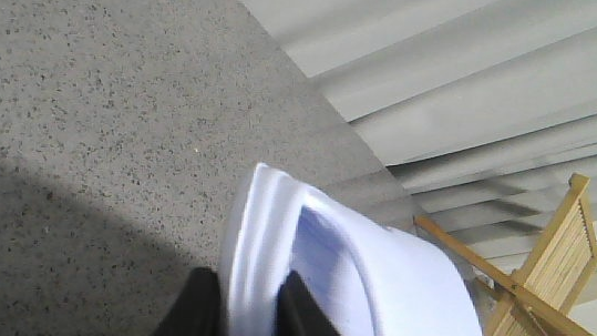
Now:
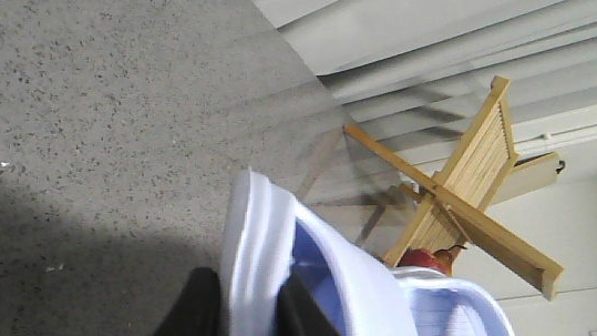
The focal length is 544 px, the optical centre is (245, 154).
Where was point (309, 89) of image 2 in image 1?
[379, 179]
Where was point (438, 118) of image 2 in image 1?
[513, 211]
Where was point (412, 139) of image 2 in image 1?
[486, 232]
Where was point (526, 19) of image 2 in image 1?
out of view
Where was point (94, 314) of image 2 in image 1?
out of view
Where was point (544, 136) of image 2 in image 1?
out of view
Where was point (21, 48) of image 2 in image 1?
[133, 152]
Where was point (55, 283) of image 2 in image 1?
out of view
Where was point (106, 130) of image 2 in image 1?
[198, 224]
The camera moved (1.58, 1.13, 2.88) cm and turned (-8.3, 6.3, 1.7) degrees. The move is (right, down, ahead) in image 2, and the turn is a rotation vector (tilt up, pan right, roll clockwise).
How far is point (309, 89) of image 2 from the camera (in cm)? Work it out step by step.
In image 1: (379, 179)
Lens distortion: small
Corrected for the turn = (379, 179) rotated by (8.3, -6.3, -1.7) degrees = (317, 97)
Parallax in x = 317 - 309 = 8 px, too small to triangulate
Estimated depth ~ 83.8 cm
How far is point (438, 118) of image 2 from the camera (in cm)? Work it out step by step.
In image 1: (513, 211)
Lens distortion: small
Corrected for the turn = (513, 211) rotated by (8.3, -6.3, -1.7) degrees = (442, 124)
Parallax in y = 124 - 118 = 6 px, too small to triangulate
Estimated depth ~ 114.6 cm
